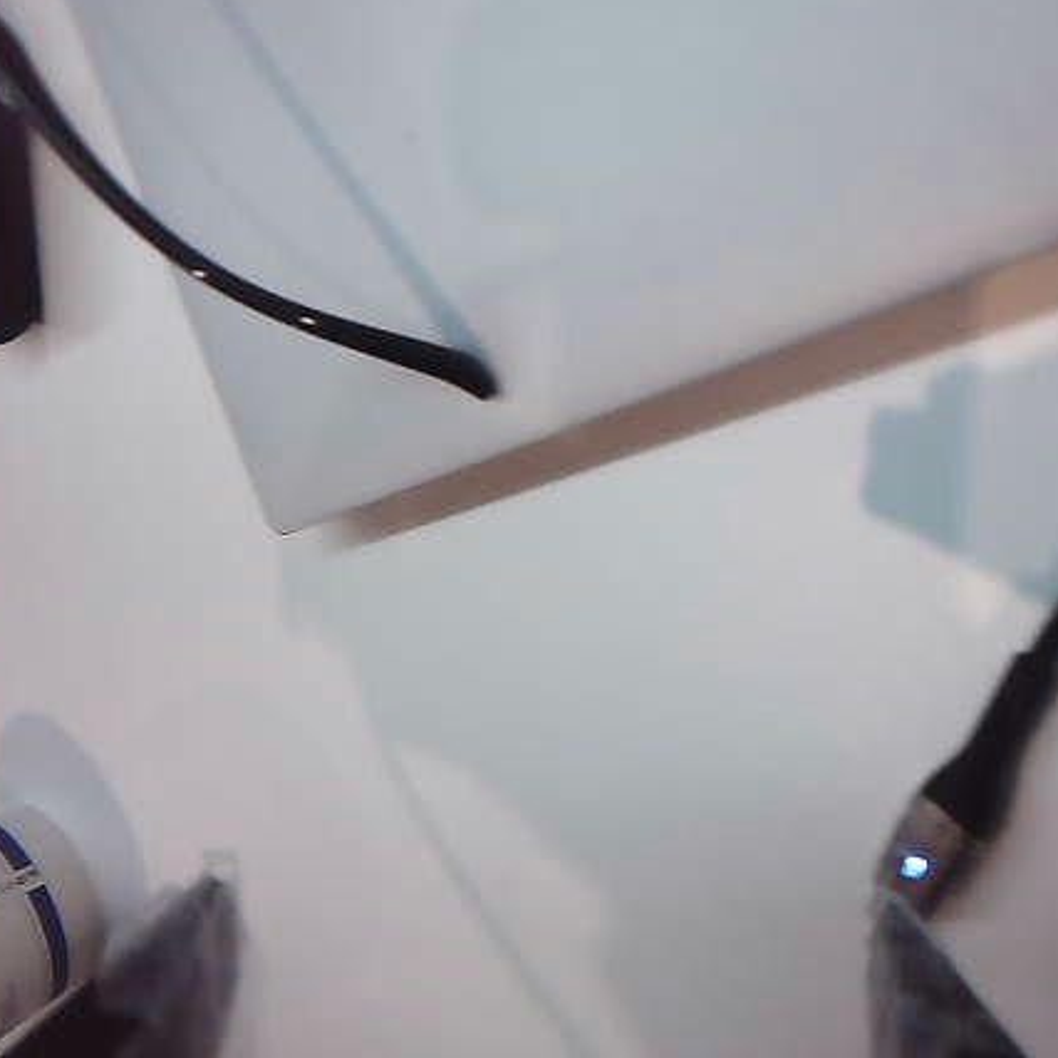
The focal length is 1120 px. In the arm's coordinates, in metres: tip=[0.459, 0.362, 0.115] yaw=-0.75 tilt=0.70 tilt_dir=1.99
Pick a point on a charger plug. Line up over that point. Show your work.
Charger plug: at (927, 858)
Going straight down, the gripper lands at: (921, 621)
Offset right in the image: about 0.006 m
Offset up in the image: about -0.031 m
Image right, in the arm's axes = (cos(yaw), sin(yaw)) = (cos(-0.75), sin(-0.75)) = (0.732, -0.682)
Image up, in the arm's axes = (-sin(yaw), cos(yaw)) = (0.682, 0.732)
Move = offset right * image right + offset up * image up = 0.006 * (0.732, -0.682) + (-0.031) * (0.682, 0.732) = (-0.017, -0.027) m
Goal = tip + move = (0.459, 0.362) + (-0.017, -0.027) = (0.442, 0.335) m
Length of the move = sqrt((-0.017)^2 + (-0.027)^2) = 0.032 m
Lined up already (within 0.02 m)? 0.032 >= 0.02, so no
